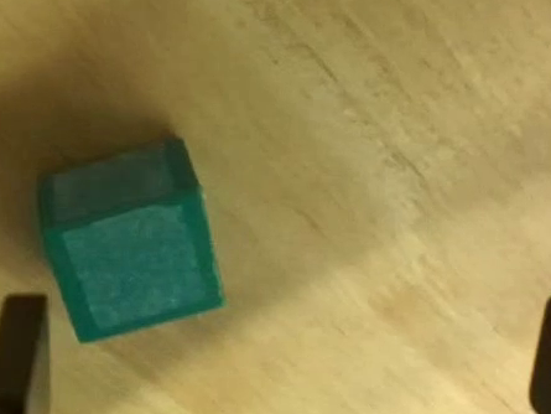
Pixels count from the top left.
the spot at pixel (372, 40) vs the spot at pixel (21, 306) nearer: the spot at pixel (21, 306)
straight-line distance the spot at pixel (372, 40) to the spot at pixel (21, 306): 9.8 centimetres
distance from camera to the spot at pixel (403, 311): 24.0 centimetres
the spot at pixel (451, 158) z distance from camera: 21.9 centimetres
the spot at pixel (204, 238) depth: 17.8 centimetres
range to the spot at pixel (280, 113): 20.4 centimetres
camera-to-spot at pixel (279, 93) distance: 20.2 centimetres
